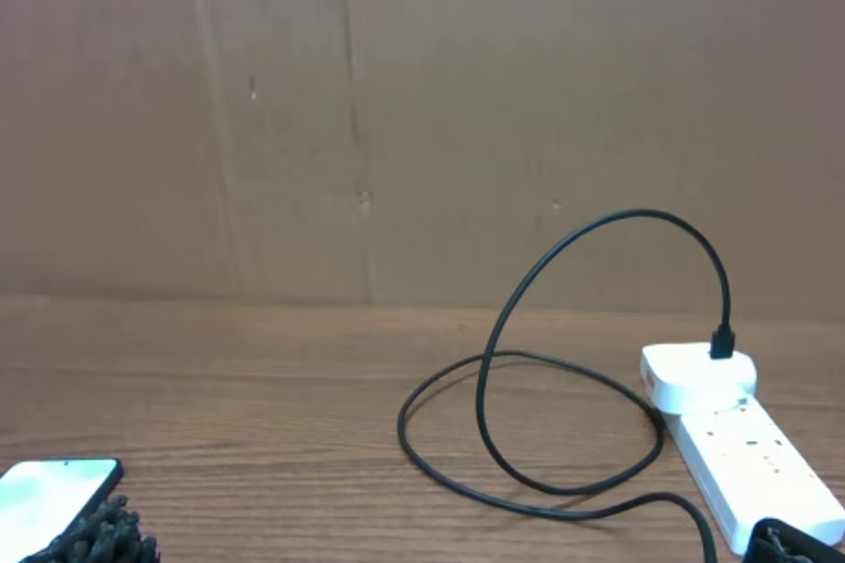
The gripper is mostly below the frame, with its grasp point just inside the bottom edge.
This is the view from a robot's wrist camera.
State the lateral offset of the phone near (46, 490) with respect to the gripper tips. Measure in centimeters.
25.8 centimeters to the left.
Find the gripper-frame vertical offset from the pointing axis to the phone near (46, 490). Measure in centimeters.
17.5 centimeters down.
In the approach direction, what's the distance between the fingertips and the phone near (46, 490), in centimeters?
About 22.1 centimeters.
